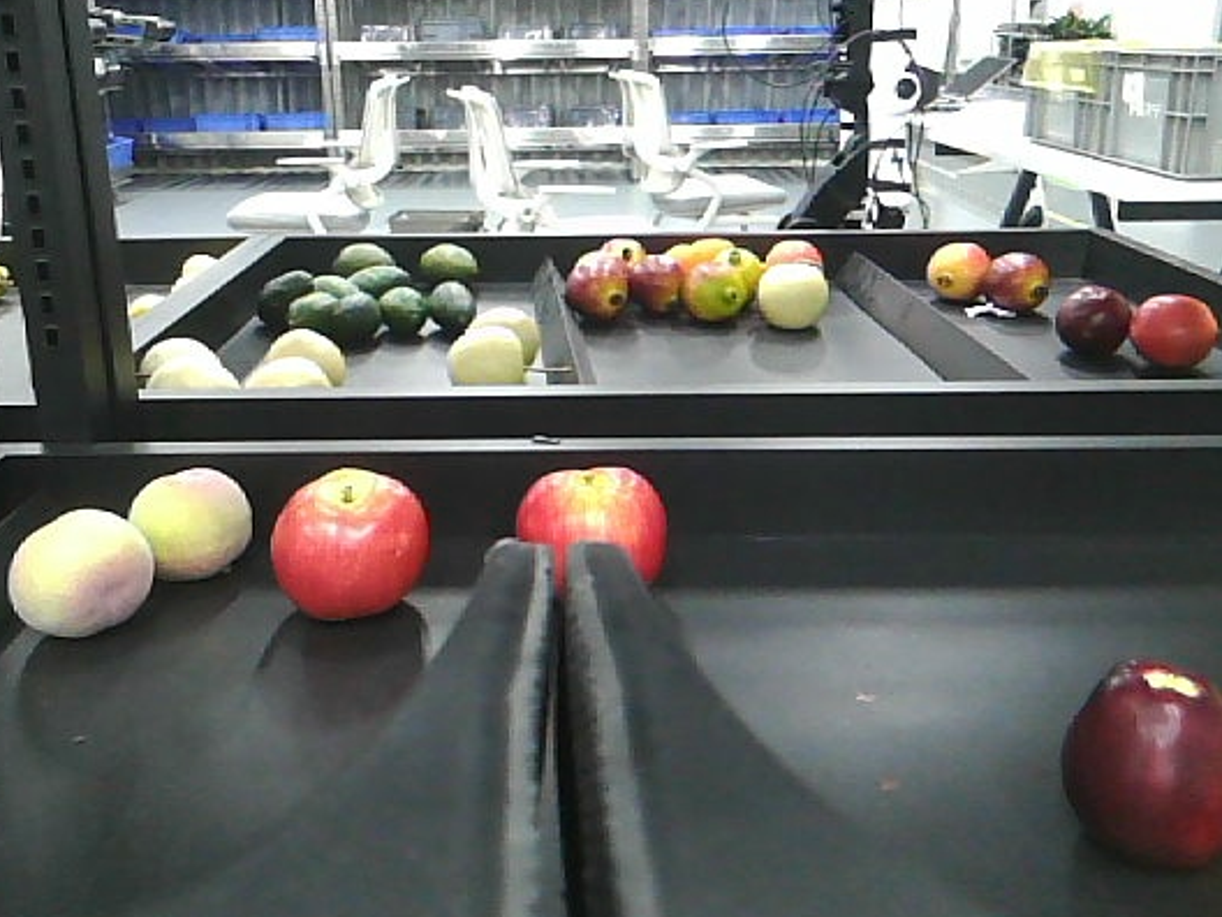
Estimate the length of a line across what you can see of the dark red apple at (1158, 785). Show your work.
Actual size ≈ 8.5 cm
Opposite edges: (1158, 663), (1158, 864)
Apparent size = 864 - 663 = 201 px
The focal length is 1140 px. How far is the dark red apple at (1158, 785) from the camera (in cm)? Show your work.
Depth = focal length × actual size / apparent size = 1140 × 8.5 / 201 = 48.2 cm
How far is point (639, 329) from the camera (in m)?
1.393
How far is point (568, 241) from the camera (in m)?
1.658
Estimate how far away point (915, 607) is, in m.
0.752
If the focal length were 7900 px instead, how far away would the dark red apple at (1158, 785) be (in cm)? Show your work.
Depth = focal length × actual size / apparent size = 7900 × 8.5 / 201 = 334.1 cm
